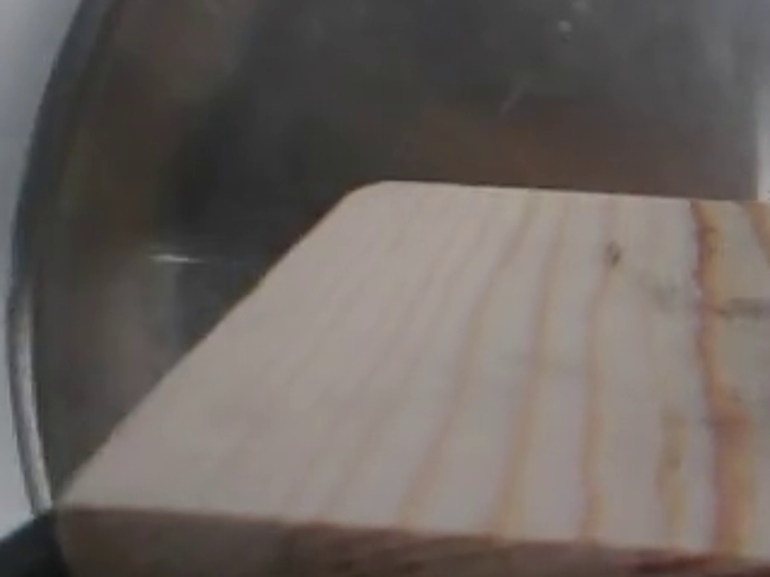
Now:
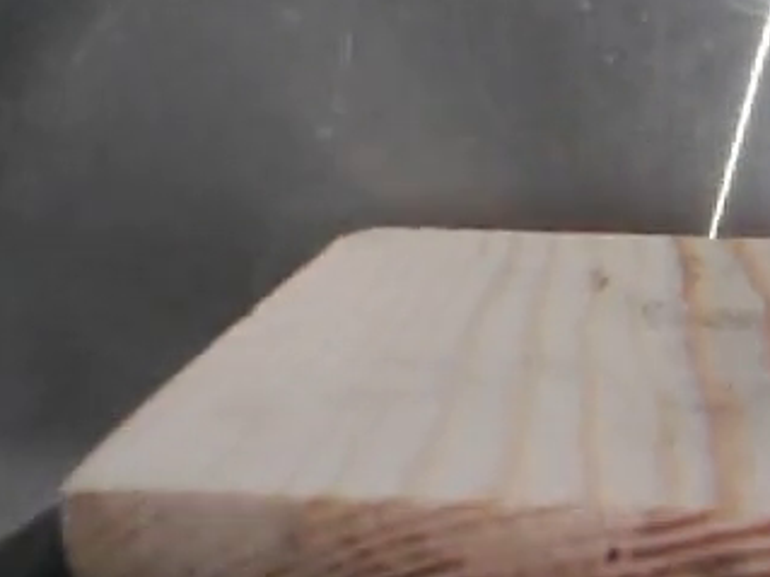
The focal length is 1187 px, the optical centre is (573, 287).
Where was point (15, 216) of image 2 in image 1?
[298, 66]
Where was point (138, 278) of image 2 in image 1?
[387, 135]
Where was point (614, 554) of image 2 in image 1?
moved
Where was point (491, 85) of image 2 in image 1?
[705, 22]
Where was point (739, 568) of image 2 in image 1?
moved
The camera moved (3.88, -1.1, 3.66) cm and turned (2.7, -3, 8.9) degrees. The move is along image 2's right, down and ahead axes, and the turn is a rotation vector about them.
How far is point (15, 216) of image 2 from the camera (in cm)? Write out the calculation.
In image 1: (298, 66)
Lens distortion: small
Without the rotation = (298, 66) rotated by (-2.7, 3, -8.9) degrees = (338, 165)
Parallax in x = 338 − 15 = 323 px
Pixels from centre = 338 − 573 = -235 px
Depth = (focal length × move right − pixels from centre × move ahead) ÷ parallax = (1187 × 3.88 − (-235) × 3.66) ÷ 323 = (4605.56 − (-860.1)) ÷ 323 = 5465.66 ÷ 323 = 16.9 cm
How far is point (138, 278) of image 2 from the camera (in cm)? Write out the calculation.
In image 1: (387, 135)
Lens distortion: small
Without the rotation = (387, 135) rotated by (-2.7, 3, -8.9) degrees = (434, 218)
Parallax in x = 434 − 138 = 296 px
Pixels from centre = 434 − 573 = -139 px
Depth = (focal length × move right − pixels from centre × move ahead) ÷ parallax = (1187 × 3.88 − (-139) × 3.66) ÷ 296 = (4605.56 − (-508.74)) ÷ 296 = 5114.3 ÷ 296 = 17.3 cm
